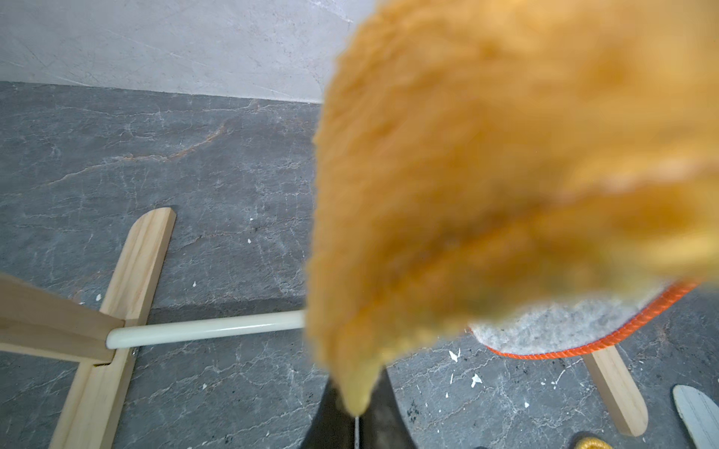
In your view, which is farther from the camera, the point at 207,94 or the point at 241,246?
the point at 207,94

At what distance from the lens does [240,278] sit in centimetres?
23.8

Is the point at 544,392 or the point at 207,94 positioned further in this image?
the point at 207,94

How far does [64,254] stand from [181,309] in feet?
0.40

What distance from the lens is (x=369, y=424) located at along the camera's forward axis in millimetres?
63

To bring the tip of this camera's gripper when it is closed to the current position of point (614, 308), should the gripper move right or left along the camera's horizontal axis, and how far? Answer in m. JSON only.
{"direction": "right", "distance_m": 0.132}

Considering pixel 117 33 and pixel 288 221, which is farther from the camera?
pixel 117 33

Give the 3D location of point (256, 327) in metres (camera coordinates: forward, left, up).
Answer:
(0.200, 0.081, -0.084)

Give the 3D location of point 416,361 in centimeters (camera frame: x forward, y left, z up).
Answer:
(22.2, -5.1, -12.1)

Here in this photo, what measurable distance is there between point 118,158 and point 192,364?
0.787 ft

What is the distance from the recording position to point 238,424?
18.4 cm

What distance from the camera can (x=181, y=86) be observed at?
356 millimetres

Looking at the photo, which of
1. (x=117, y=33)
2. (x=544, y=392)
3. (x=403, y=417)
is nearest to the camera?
(x=403, y=417)

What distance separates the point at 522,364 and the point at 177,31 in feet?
1.71

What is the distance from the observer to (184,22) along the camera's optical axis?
12.14 inches

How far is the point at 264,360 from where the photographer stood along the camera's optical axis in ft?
0.68

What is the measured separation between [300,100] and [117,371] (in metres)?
0.35

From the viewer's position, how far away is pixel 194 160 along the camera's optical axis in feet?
0.98

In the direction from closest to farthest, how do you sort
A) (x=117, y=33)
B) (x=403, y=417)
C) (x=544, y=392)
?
(x=403, y=417)
(x=544, y=392)
(x=117, y=33)

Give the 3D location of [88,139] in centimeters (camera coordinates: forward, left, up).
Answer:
(29.3, 31.6, 8.3)

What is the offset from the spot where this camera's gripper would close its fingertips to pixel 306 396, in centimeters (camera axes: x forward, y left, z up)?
(10.3, 4.2, -8.4)

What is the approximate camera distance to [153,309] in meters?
0.21

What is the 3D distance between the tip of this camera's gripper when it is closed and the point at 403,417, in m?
0.15

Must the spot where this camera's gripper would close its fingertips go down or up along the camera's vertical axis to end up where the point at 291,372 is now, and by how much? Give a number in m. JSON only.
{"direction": "down", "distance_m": 0.070}

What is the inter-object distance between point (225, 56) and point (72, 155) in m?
0.21

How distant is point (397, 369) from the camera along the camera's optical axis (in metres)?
0.22
